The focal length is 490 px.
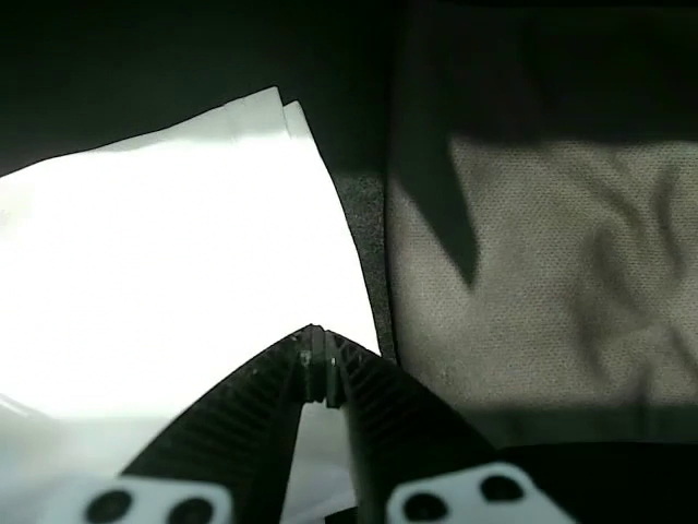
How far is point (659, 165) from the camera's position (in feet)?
0.54

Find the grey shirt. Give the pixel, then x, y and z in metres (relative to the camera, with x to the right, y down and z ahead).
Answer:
(545, 274), at (0.061, 0.004, 0.162)

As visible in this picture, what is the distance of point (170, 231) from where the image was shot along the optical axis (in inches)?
6.77

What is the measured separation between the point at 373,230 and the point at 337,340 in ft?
0.21

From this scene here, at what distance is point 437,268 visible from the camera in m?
0.16

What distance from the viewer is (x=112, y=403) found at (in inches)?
6.98

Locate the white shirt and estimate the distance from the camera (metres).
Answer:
(165,274), 0.173 metres

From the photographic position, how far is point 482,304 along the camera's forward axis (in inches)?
6.33

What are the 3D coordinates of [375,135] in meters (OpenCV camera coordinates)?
(0.006, -0.046, 0.180)

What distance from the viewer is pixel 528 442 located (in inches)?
6.45

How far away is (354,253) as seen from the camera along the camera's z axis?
0.585 ft

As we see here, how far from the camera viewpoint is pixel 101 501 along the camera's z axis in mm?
72

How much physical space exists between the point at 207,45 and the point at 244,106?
0.03m

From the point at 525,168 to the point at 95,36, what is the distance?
0.512 ft

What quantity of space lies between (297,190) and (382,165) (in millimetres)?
32

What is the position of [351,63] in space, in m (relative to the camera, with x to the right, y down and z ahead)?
(-0.003, -0.072, 0.178)
